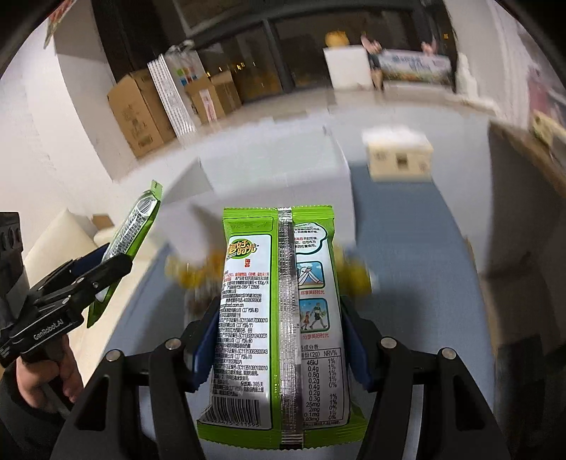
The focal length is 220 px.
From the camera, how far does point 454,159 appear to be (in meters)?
0.416

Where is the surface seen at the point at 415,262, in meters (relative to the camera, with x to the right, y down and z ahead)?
(0.179, 0.023, 0.246)

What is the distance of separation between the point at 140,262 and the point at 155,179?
1.439 ft

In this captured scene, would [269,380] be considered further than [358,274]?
No

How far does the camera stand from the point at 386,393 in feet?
0.158

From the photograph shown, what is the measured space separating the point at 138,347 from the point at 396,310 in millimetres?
368

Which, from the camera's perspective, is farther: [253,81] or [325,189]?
[253,81]

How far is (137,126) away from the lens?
0.712m

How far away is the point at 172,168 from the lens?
64.2cm

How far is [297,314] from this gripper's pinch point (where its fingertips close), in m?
0.033

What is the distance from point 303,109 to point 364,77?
39.0 cm

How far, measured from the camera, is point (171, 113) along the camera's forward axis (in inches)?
28.80

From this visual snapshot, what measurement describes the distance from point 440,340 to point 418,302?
0.181 ft

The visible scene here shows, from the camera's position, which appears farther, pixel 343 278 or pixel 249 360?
pixel 343 278

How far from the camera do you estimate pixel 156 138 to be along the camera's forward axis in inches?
29.62

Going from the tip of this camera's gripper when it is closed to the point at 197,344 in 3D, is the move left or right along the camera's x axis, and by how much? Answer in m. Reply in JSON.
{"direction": "left", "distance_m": 0.032}

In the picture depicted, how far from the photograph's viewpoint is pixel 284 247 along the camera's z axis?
0.122 metres

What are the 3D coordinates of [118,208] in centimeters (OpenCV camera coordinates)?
(-80.4, -18.2, 86.1)

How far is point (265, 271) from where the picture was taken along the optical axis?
11.2 centimetres

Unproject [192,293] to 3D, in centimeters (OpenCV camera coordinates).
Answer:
(-13.4, 7.5, 31.3)

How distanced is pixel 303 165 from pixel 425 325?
1.182ft

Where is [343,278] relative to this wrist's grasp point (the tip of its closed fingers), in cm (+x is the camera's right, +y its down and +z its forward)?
(6.8, -0.1, 9.6)

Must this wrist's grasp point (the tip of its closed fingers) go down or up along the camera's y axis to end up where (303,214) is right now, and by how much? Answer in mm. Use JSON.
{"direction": "up", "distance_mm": 57}

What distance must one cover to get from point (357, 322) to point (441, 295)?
0.654ft

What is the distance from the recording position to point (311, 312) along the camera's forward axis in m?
0.098

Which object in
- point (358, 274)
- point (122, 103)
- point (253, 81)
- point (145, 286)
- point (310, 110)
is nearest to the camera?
point (358, 274)

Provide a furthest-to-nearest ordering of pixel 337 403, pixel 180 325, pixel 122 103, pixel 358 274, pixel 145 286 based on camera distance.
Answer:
pixel 122 103, pixel 145 286, pixel 180 325, pixel 358 274, pixel 337 403
